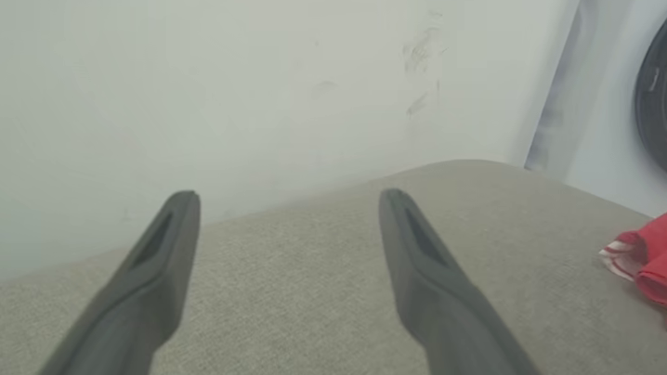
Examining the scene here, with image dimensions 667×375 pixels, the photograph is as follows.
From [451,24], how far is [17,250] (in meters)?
0.654

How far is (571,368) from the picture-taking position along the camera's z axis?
0.264 m

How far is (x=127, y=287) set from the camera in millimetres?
75

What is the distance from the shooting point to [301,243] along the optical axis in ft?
1.167

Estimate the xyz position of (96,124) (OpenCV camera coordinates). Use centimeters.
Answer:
(-22.7, -6.1, 42.3)

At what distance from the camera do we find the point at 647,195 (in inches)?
41.43

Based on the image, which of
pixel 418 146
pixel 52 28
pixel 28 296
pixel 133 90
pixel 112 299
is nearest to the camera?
pixel 112 299

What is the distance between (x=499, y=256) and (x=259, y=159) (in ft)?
1.030

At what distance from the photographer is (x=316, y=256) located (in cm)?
34.0

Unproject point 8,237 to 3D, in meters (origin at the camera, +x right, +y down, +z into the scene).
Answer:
(-0.302, 0.046, 0.407)

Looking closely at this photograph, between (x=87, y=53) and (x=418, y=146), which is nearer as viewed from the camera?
(x=87, y=53)

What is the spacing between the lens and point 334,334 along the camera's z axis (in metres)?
0.265

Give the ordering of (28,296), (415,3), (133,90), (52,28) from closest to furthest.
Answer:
(28,296)
(52,28)
(133,90)
(415,3)

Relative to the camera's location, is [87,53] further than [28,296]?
Yes

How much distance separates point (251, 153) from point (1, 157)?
0.854 feet

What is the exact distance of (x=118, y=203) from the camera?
0.469m

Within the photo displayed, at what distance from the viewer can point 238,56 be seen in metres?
0.497

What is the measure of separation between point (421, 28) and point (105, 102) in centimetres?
45.8

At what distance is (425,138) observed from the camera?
0.787 meters

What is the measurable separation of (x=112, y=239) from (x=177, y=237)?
448 millimetres

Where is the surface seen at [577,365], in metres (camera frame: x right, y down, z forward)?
(0.137, 0.100, 0.268)

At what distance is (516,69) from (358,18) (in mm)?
438

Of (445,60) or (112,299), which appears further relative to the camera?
(445,60)
